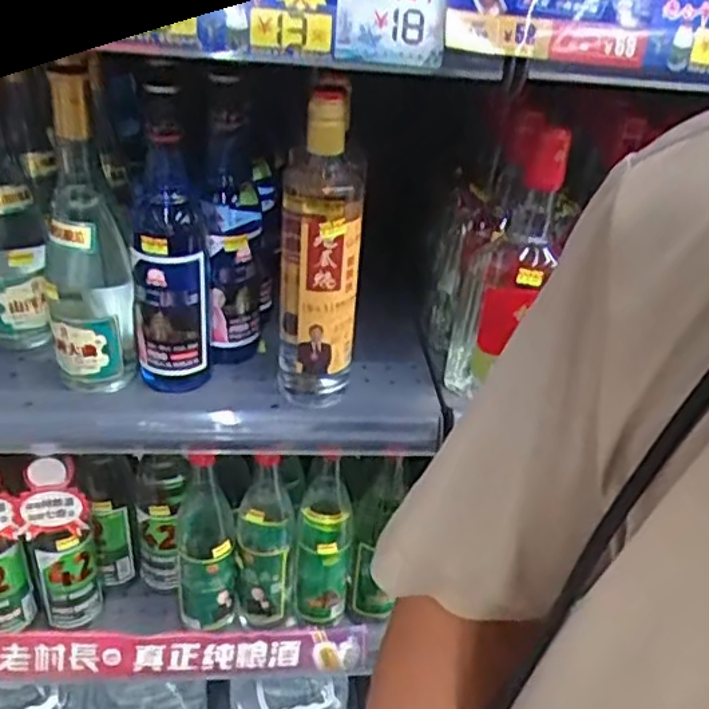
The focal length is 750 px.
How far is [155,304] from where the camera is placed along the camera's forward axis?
0.623 meters

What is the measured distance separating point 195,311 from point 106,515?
0.315 metres

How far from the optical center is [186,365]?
674mm

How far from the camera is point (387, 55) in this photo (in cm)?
49.0

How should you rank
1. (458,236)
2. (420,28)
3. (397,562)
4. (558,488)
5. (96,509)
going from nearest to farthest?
(558,488), (397,562), (420,28), (458,236), (96,509)

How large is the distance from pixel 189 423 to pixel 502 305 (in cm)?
29.5

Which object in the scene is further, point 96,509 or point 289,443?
point 96,509

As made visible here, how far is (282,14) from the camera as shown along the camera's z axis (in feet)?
1.534

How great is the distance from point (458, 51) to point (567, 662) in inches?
15.75

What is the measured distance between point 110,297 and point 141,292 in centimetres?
7.2

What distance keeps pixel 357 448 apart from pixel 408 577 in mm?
368

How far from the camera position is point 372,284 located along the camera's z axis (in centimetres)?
78.2

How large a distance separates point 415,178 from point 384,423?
0.825 feet

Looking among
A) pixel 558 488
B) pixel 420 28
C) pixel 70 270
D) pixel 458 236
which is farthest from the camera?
pixel 458 236

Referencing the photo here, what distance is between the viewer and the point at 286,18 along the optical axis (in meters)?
0.469

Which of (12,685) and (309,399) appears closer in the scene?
(309,399)

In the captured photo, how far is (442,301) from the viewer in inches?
29.99

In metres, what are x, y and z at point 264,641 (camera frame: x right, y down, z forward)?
(-0.102, 0.325, 0.847)

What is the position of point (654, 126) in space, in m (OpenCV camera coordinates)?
(0.266, -0.202, 0.662)

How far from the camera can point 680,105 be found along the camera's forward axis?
66.2 cm

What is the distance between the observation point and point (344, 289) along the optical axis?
62.2 centimetres

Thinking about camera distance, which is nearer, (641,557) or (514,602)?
(641,557)

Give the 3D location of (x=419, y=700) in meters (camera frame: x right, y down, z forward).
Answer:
(0.032, 0.173, 0.374)
